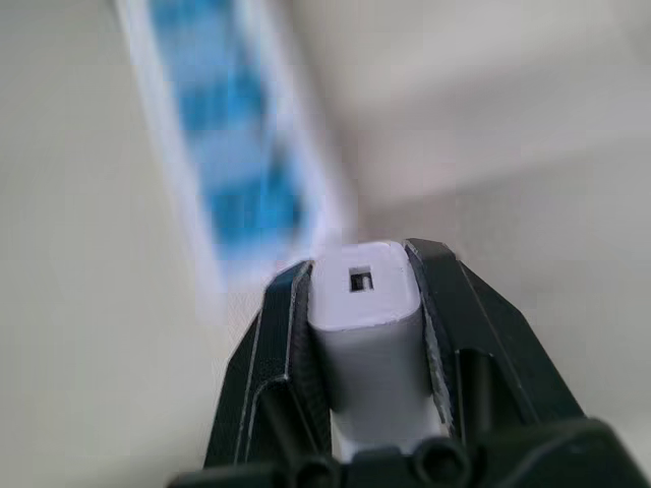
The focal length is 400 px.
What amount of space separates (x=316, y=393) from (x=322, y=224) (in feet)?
0.240

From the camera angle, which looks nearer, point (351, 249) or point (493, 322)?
point (493, 322)

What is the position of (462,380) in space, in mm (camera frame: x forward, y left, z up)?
(62, -22, -21)

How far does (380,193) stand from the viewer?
14.1 centimetres

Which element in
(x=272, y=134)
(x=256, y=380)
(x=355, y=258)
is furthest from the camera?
(x=272, y=134)

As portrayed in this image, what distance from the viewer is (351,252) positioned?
9.0cm

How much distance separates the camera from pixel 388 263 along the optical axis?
8.4cm

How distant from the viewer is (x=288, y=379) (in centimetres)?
6.2

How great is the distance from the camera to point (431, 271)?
0.075 metres

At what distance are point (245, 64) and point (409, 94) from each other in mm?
62

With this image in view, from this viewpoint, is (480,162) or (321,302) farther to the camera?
(480,162)

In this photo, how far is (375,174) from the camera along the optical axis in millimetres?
142

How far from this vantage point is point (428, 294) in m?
0.070

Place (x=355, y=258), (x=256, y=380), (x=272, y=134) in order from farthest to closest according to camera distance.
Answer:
(x=272, y=134) > (x=355, y=258) > (x=256, y=380)

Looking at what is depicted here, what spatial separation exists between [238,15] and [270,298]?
0.121 m

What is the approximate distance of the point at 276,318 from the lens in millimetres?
72

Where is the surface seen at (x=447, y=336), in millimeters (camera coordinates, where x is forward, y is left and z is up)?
(63, -20, -15)

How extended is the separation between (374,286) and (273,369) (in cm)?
2.7

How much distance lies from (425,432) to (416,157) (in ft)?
0.311

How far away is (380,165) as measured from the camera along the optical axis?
0.470 feet

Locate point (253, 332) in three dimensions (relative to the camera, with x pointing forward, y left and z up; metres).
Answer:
(0.071, 0.012, -0.016)

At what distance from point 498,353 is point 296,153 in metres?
0.100
